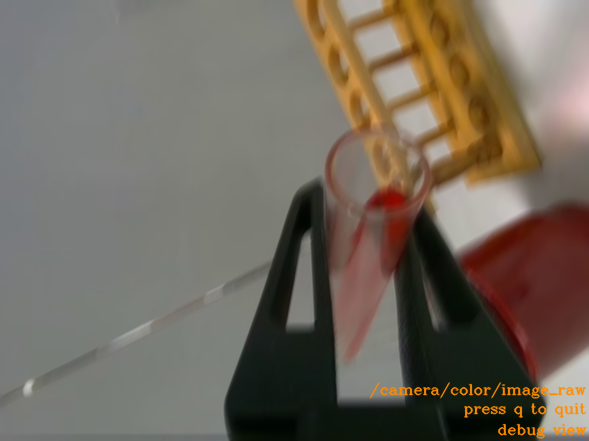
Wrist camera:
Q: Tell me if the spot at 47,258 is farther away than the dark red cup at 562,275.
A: Yes.
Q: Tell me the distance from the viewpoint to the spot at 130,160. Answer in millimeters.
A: 411 mm.
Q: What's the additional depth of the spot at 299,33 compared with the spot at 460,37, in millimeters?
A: 202 mm.
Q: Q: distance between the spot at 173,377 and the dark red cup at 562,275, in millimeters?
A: 350 mm.
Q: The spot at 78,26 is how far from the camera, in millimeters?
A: 406 mm.
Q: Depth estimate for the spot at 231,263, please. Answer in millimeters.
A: 425 mm.
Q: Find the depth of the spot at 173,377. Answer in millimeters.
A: 414 mm.
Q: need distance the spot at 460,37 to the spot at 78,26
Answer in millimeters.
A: 352 mm.
